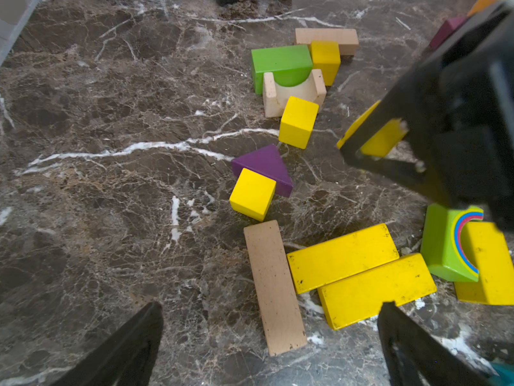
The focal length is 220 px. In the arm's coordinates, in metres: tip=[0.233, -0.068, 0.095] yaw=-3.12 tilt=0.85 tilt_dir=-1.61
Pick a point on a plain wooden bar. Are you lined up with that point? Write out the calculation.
Plain wooden bar: pixel (273, 287)
Where the gripper would land if lowered straight down: (263, 301)
Error right in the picture: about 0.008 m
Error up in the picture: about 0.009 m
Picture right, in the arm's axes = (cos(yaw), sin(yaw)) = (cos(-3.12), sin(-3.12)) = (-1.000, -0.022)
Picture up, in the arm's axes = (-sin(yaw), cos(yaw)) = (0.022, -1.000)
Move = error right * picture right + error up * picture up = 0.008 * (-1.000, -0.022) + 0.009 * (0.022, -1.000) = (-0.008, -0.009) m
Target = tip + move = (0.233, -0.068) + (-0.008, -0.009) = (0.225, -0.077) m
Length of the move = sqrt((-0.008)^2 + (-0.009)^2) = 0.012 m
Lined up (within 0.02 m)? 0.012 < 0.02, so yes
